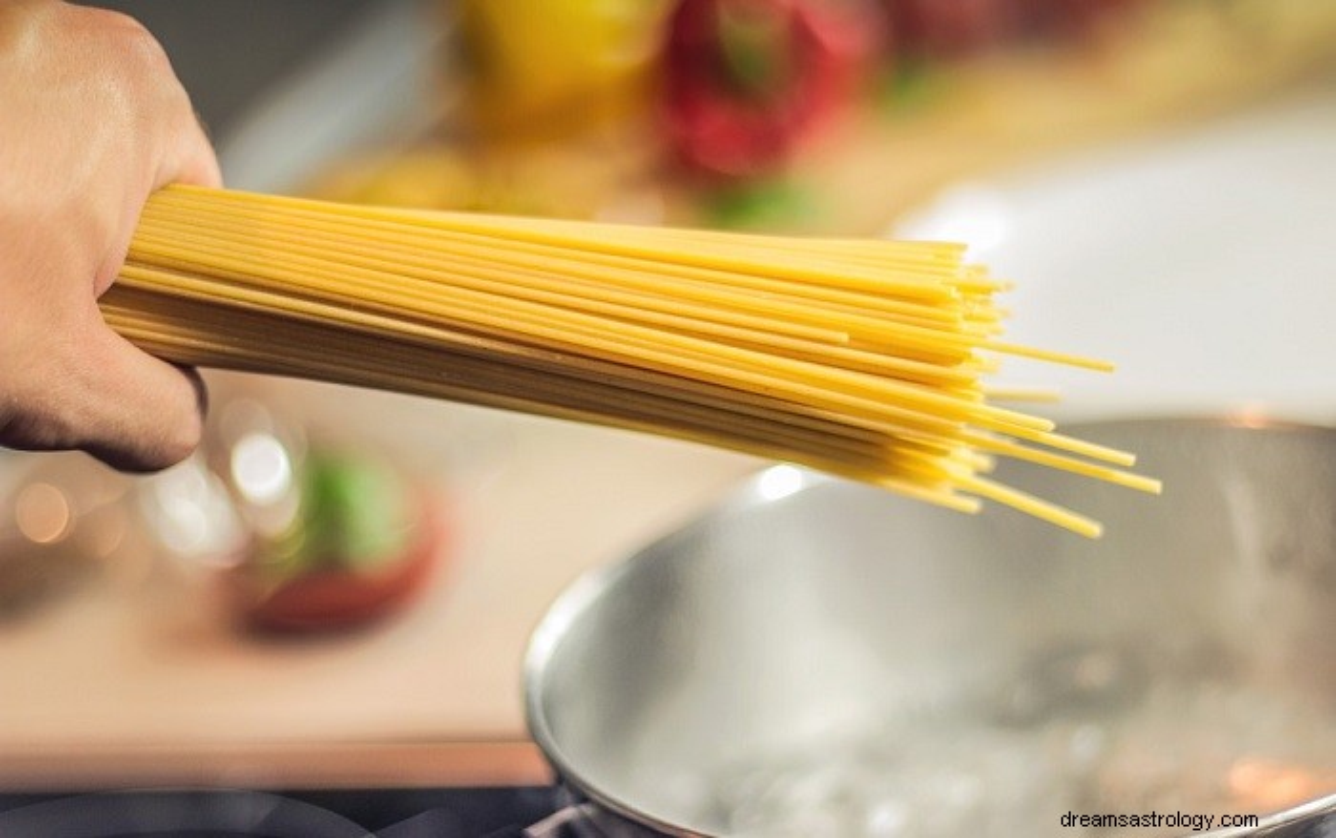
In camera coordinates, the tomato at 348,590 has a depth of 30.1 inches.
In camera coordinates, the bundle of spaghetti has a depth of 19.6 inches.
